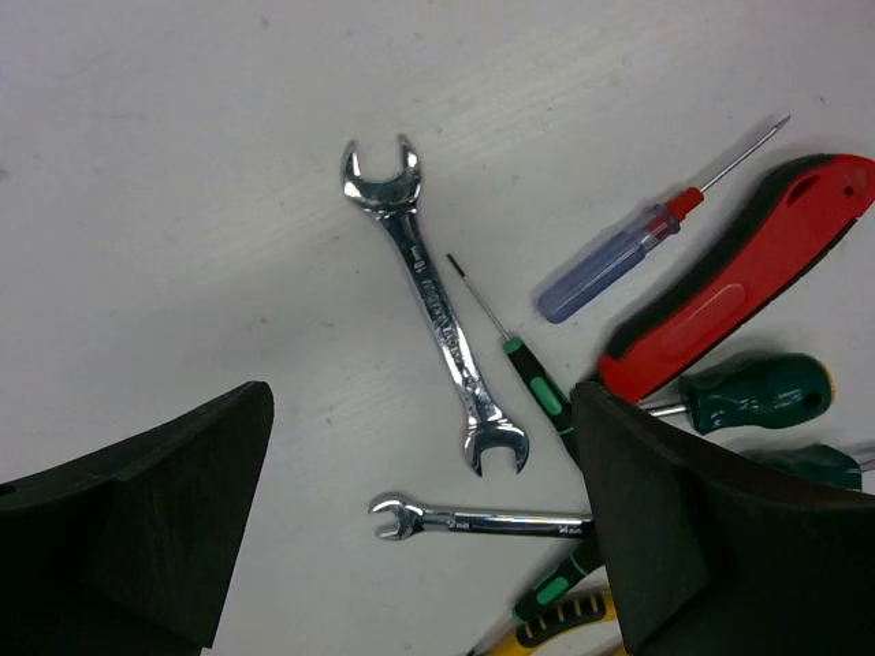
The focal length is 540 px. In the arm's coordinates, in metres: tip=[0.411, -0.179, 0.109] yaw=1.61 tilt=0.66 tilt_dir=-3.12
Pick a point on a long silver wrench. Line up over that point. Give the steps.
Long silver wrench: pixel (435, 312)
Going straight down, the gripper lands at: (426, 324)
Error right in the image ~ 0.004 m
Error up in the image ~ 0.006 m
Image right, in the arm's axes = (cos(yaw), sin(yaw)) = (cos(1.61), sin(1.61)) = (-0.039, 0.999)
Image up, in the arm's axes = (-sin(yaw), cos(yaw)) = (-0.999, -0.039)
Move = error right * image right + error up * image up = 0.004 * (-0.039, 0.999) + 0.006 * (-0.999, -0.039) = (-0.006, 0.004) m
New position = tip + move = (0.411, -0.179) + (-0.006, 0.004) = (0.405, -0.175) m
Length of the move = sqrt((-0.006)**2 + 0.004**2) = 0.007 m
Lined up to begin with (within 0.02 m)? 0.007 < 0.02, so yes
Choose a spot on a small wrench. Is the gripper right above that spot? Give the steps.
Small wrench: pixel (472, 520)
Going straight down, the gripper lands at: (426, 324)
Error right in the image ~ 0.022 m
Error up in the image ~ -0.103 m
Image right, in the arm's axes = (cos(yaw), sin(yaw)) = (cos(1.61), sin(1.61)) = (-0.039, 0.999)
Image up, in the arm's axes = (-sin(yaw), cos(yaw)) = (-0.999, -0.039)
Move = error right * image right + error up * image up = 0.022 * (-0.039, 0.999) + (-0.103) * (-0.999, -0.039) = (0.102, 0.026) m
New position = tip + move = (0.411, -0.179) + (0.102, 0.026) = (0.513, -0.153) m
Length of the move = sqrt(0.102**2 + 0.026**2) = 0.105 m
Lined up (within 0.02 m)? 0.105 >= 0.02, so no
